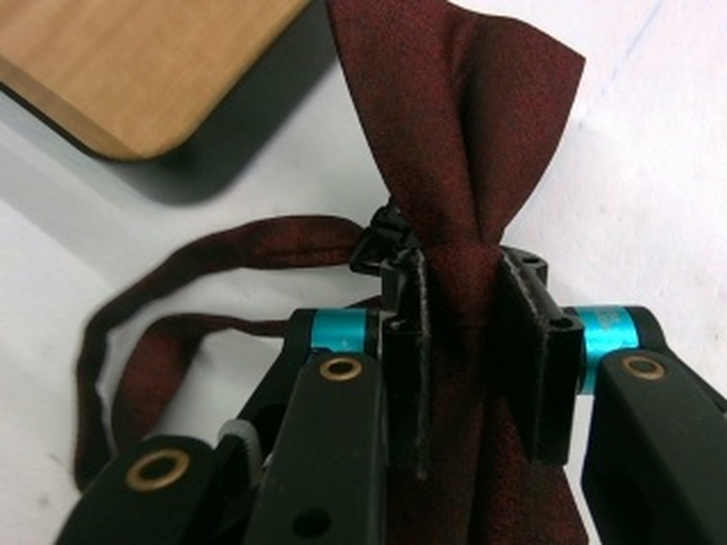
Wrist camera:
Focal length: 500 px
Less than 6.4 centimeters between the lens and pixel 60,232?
no
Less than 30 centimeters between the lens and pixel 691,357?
yes
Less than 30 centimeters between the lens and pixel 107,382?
yes
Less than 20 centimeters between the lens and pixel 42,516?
yes
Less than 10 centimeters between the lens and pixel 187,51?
no
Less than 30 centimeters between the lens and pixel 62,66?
yes
